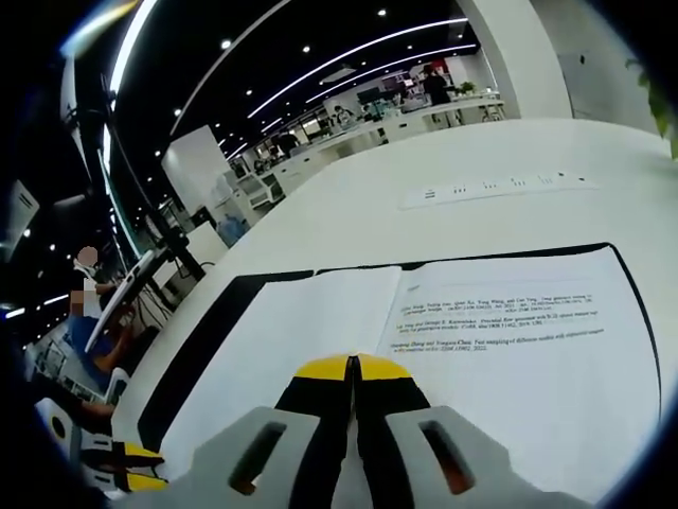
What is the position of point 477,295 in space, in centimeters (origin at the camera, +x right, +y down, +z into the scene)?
(8.2, 2.2, 12.4)

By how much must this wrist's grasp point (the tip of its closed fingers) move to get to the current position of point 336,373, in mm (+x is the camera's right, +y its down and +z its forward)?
(-9, -15, -41)

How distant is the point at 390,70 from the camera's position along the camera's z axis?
444.8cm

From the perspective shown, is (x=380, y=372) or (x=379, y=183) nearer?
(x=380, y=372)

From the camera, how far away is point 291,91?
432.8 centimetres

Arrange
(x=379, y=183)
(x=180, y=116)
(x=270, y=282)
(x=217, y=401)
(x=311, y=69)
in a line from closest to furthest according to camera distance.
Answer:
1. (x=217, y=401)
2. (x=270, y=282)
3. (x=379, y=183)
4. (x=180, y=116)
5. (x=311, y=69)

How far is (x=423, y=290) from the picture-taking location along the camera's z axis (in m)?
0.149

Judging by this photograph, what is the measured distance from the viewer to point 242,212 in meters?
3.214

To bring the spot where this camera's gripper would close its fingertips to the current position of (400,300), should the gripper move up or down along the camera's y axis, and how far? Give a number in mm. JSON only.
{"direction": "up", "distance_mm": 34}

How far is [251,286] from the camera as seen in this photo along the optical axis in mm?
292

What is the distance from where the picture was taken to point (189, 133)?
126.06 inches

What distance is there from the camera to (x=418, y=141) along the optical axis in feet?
2.012

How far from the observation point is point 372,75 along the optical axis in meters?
4.602

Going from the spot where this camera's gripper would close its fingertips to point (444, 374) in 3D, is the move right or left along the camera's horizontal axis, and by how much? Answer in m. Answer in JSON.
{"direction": "right", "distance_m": 0.045}

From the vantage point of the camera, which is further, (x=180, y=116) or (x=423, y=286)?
(x=180, y=116)

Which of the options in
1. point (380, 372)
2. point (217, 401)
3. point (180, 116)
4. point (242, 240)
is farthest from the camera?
point (180, 116)

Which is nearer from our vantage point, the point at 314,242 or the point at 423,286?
the point at 423,286

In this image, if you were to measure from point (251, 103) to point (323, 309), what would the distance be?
5829 millimetres

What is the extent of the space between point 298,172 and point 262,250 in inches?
90.40

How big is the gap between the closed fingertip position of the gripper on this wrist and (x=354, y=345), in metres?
0.015

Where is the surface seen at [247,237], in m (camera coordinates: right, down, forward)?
(-0.259, -0.060, 0.534)

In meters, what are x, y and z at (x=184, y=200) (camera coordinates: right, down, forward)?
(-3.337, -1.212, 3.579)

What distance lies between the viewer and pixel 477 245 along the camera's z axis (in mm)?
170

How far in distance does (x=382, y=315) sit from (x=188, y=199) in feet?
15.900

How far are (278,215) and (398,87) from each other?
4.755 m

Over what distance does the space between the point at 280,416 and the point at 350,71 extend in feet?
22.063

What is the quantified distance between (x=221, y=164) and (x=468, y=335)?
4.953 m
